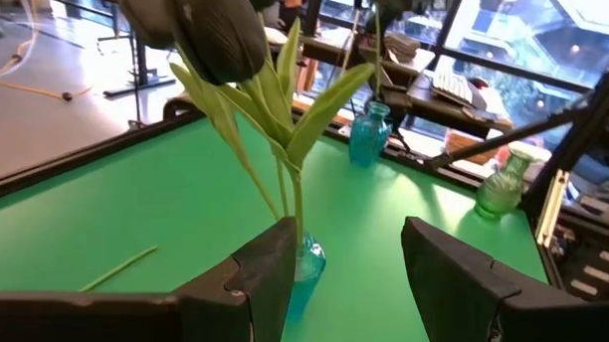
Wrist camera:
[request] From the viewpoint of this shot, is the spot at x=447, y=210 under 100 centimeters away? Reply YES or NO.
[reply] YES.
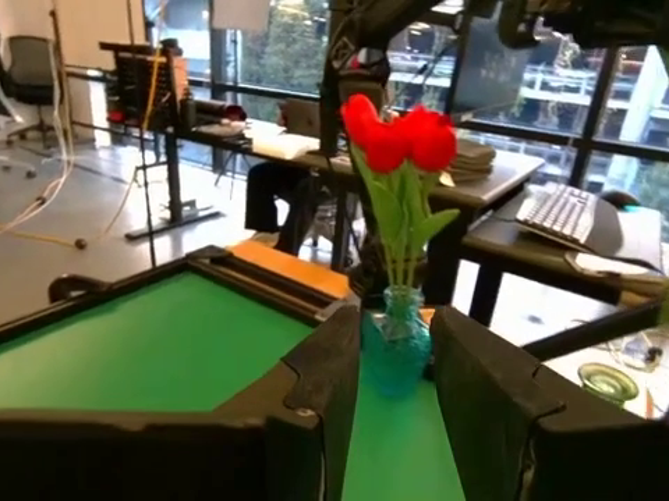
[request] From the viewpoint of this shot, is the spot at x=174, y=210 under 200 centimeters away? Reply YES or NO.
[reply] NO.
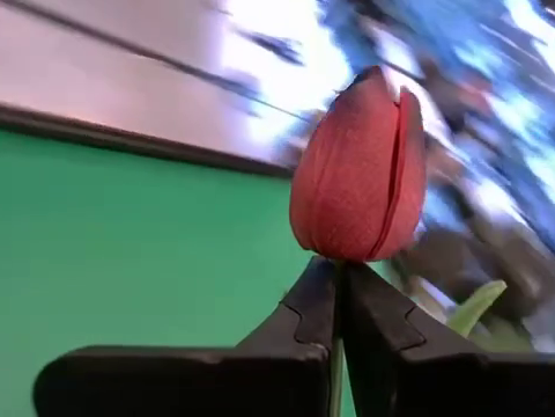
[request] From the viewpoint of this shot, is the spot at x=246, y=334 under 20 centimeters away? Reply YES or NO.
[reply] NO.
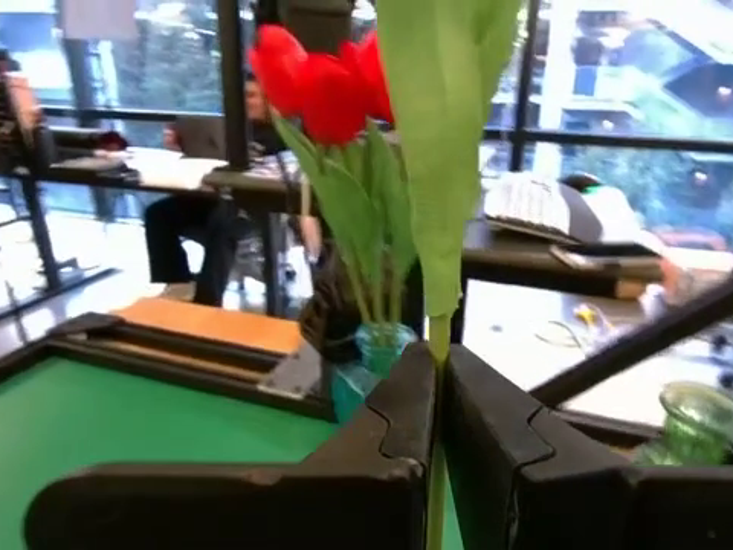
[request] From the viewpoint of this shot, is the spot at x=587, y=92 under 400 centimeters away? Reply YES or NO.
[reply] YES.
